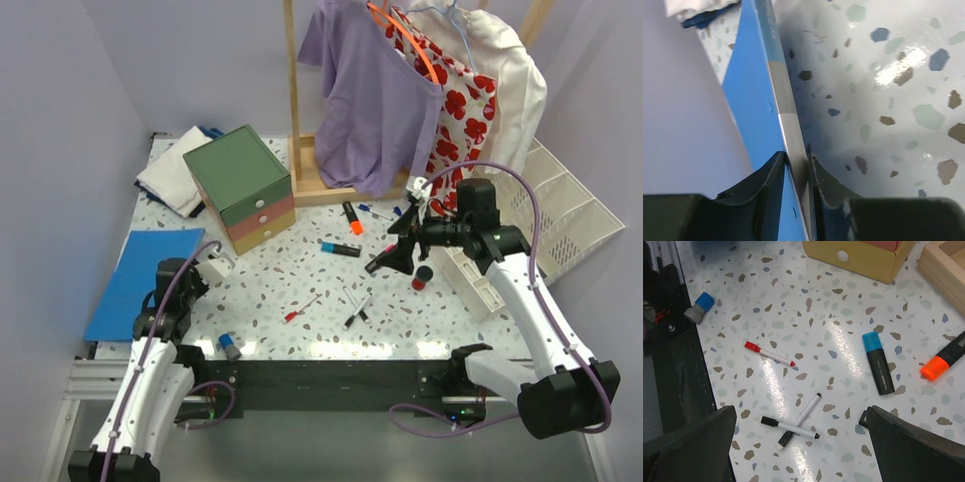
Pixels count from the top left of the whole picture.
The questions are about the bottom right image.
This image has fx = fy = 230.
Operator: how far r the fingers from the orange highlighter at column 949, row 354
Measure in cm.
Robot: 30.0
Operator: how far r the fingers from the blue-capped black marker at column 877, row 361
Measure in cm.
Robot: 25.0
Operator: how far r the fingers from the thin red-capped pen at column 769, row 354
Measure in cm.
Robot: 28.6
